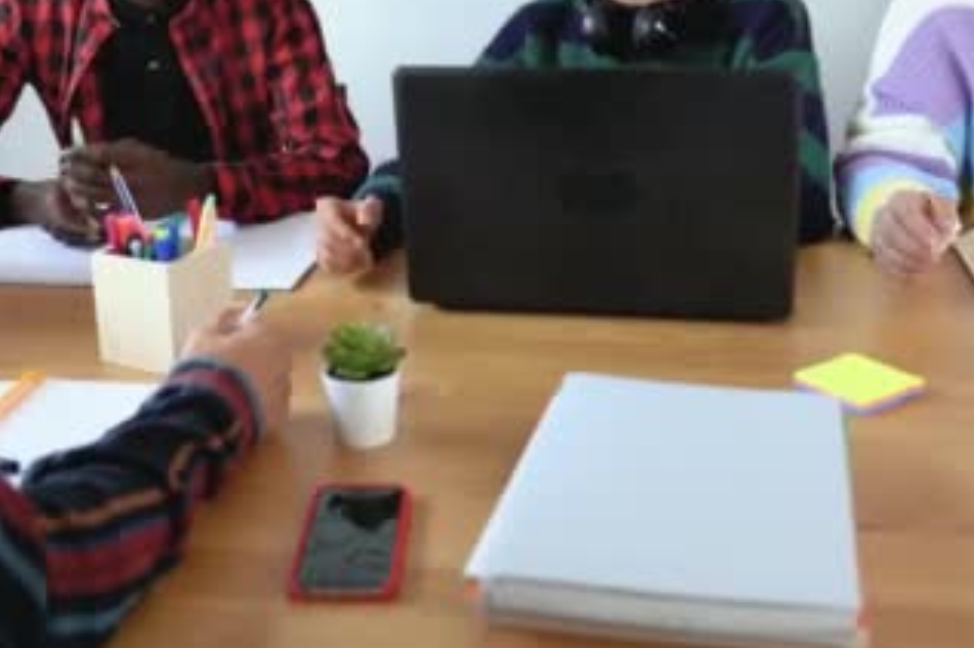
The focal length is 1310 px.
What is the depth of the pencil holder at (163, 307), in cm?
106.0
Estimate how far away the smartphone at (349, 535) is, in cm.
76.3
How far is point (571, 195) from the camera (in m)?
1.099
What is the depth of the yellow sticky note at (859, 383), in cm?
98.6
